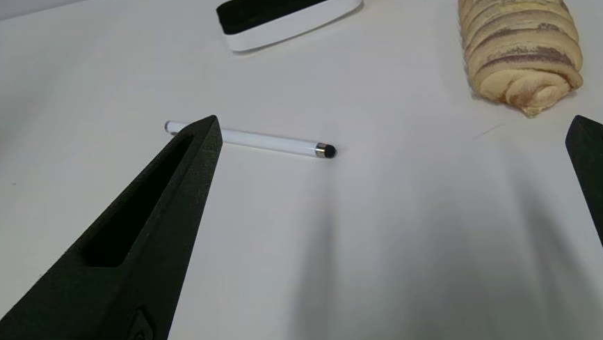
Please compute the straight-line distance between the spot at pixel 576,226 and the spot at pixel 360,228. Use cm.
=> Roughly 10.8 centimeters.
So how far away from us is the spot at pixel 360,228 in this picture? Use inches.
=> Roughly 9.6 inches.
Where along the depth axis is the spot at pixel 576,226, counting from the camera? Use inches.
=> Roughly 8.0 inches.
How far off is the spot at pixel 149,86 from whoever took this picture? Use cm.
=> Roughly 42.1 centimeters.
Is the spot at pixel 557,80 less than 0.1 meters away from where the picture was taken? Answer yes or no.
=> No.
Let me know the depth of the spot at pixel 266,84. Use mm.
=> Roughly 371 millimeters.
